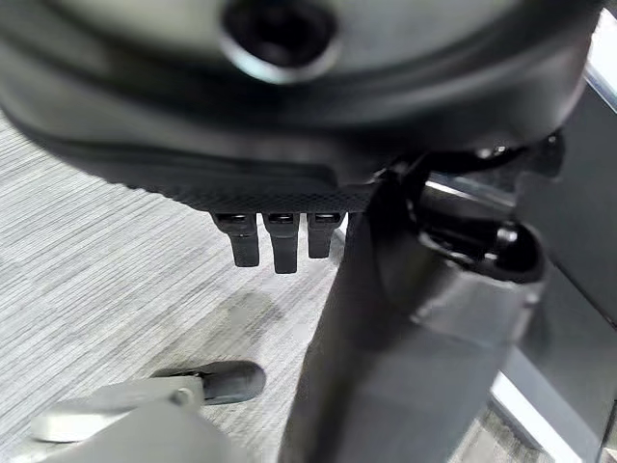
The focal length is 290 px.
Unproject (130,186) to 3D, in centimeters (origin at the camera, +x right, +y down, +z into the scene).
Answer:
(-4.6, -1.4, 7.0)

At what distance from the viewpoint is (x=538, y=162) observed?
0.215ft

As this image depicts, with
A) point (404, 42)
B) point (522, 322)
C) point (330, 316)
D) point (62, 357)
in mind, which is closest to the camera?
point (404, 42)

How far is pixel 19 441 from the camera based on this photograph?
1.521 feet

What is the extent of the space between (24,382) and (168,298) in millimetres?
261

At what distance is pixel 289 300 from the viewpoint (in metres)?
0.62

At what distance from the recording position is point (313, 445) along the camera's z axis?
0.10 meters

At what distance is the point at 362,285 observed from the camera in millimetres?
77

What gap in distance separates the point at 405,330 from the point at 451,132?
0.145ft

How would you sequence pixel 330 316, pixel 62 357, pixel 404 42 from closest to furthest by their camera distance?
pixel 404 42 → pixel 330 316 → pixel 62 357

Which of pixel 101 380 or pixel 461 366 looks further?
pixel 101 380

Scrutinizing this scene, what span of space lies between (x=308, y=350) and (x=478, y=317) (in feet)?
0.21

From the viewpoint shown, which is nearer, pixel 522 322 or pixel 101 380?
pixel 522 322

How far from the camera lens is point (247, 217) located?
4.58 inches

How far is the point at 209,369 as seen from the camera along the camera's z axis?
54.2 centimetres

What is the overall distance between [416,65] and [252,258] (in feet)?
0.46

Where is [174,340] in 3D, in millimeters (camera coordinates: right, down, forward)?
(-282, 186, 556)

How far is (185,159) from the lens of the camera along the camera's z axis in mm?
61

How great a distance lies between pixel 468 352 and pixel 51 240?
0.74 metres

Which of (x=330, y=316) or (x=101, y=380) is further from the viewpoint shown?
(x=101, y=380)

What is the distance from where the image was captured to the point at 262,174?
6.6cm

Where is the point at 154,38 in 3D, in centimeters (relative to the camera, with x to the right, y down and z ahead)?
(-2.5, -3.0, 4.3)

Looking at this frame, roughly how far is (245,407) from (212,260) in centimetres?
29.0
